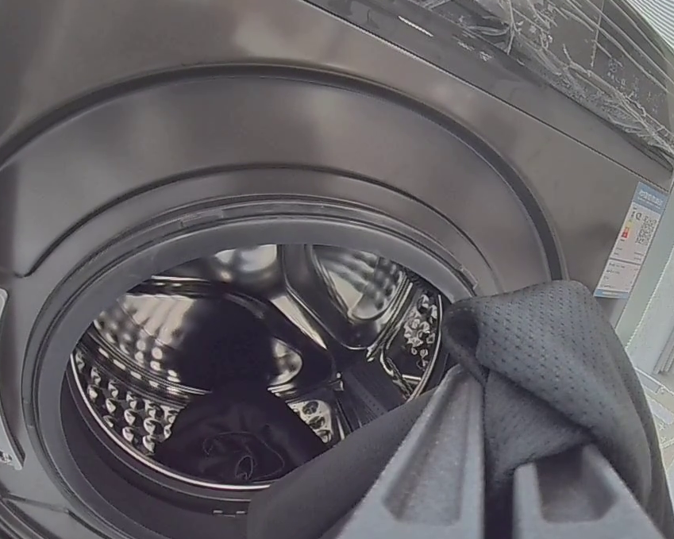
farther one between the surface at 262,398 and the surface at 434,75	surface at 262,398
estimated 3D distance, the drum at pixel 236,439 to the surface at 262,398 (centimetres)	6.6
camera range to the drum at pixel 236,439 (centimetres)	45.0
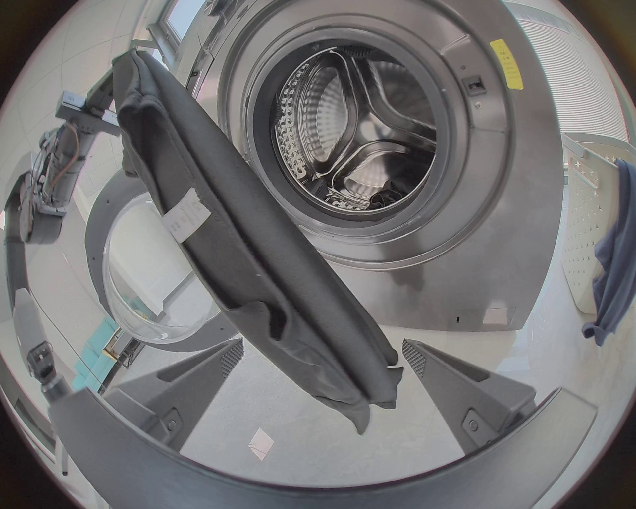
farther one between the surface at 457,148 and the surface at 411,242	surface at 411,242
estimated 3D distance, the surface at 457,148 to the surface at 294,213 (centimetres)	28.2
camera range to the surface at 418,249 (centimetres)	25.8
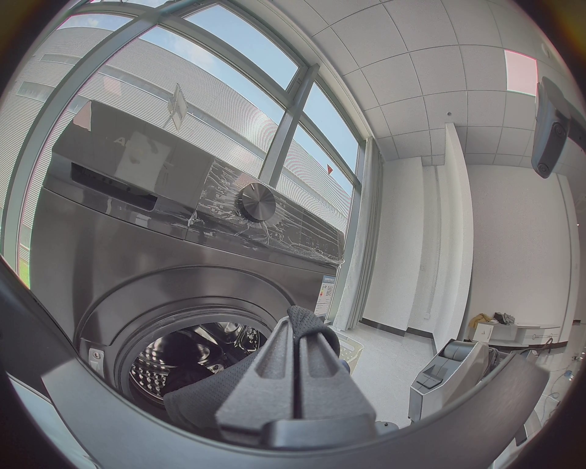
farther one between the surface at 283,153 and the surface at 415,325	surface at 415,325
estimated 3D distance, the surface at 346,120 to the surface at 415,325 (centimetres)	321.3
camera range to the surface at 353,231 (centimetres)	207.1
